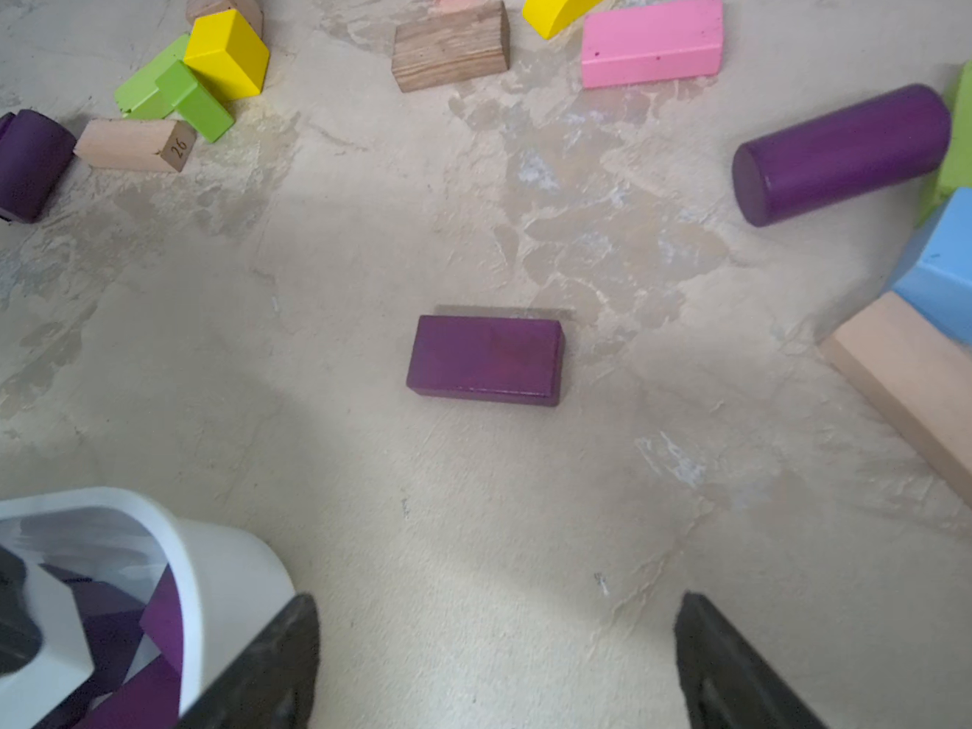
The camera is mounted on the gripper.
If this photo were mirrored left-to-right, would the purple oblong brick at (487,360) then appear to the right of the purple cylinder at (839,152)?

yes

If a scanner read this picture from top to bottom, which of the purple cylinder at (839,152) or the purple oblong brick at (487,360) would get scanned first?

the purple cylinder

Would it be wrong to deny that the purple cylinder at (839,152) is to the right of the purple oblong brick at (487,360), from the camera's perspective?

yes

